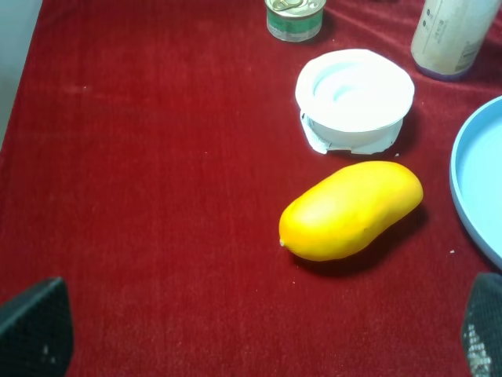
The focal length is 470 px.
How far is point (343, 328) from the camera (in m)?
0.351
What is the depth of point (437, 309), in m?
0.358
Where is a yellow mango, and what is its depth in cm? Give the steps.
Pixel: (351, 209)
Edge pixels: (291, 251), (407, 168)
Size in pixels = √((407 - 291)² + (251 - 168)²) = 143 px
Real size ≈ 11.4 cm
Depth = focal length · real size / size in pixels = 470 · 11.4 / 143 = 37.5 cm
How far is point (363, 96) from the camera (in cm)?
44.1
